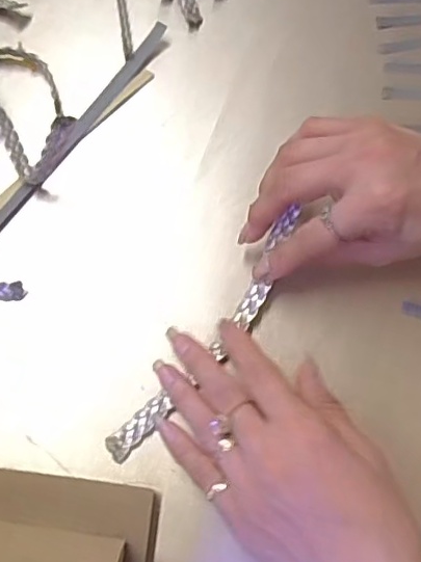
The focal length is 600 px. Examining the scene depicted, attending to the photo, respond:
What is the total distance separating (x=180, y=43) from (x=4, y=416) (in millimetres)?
267

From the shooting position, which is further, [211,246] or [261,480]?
[211,246]

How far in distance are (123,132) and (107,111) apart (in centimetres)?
2.0

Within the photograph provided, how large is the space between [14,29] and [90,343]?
0.23 metres

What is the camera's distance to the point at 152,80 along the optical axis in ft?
1.29

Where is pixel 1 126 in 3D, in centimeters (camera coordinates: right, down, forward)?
(-13.5, -10.0, 37.4)

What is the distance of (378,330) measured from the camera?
0.35 m

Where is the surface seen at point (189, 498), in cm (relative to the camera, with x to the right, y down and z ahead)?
(-1.1, 11.2, 31.4)

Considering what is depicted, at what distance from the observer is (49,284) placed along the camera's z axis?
0.35 m

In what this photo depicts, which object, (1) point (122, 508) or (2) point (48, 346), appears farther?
(2) point (48, 346)

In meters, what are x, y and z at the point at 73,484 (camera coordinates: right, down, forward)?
(-0.072, 0.106, 0.312)

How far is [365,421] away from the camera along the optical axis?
33.8 cm

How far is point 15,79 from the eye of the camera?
1.327 feet

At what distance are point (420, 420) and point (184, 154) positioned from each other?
0.685ft

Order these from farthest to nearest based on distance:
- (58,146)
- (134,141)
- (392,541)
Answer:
1. (134,141)
2. (58,146)
3. (392,541)

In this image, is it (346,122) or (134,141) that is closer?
(346,122)

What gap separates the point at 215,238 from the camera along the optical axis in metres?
0.36

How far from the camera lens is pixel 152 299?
347 mm

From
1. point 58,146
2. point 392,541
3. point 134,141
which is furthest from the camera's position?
point 134,141

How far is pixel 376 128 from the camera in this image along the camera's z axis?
304 mm

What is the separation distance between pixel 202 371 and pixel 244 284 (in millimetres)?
66

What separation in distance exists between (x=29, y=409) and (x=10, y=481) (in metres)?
0.04

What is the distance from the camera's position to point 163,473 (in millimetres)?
317
